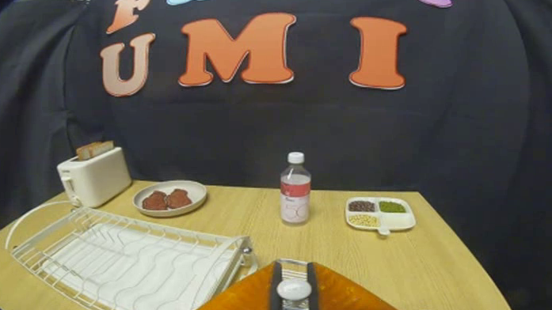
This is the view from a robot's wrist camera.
distance camera to the dish rack @ (129, 266): 36.7 cm.
the toaster @ (93, 175) camera depth: 56.8 cm.
the orange basket @ (240, 305) depth from viewpoint: 8.7 cm.
nearest pick (the spot at (339, 247), the spot at (301, 100)): The spot at (339, 247).
closer one (the spot at (294, 31), the divided tray @ (380, 213)): The divided tray @ (380, 213).
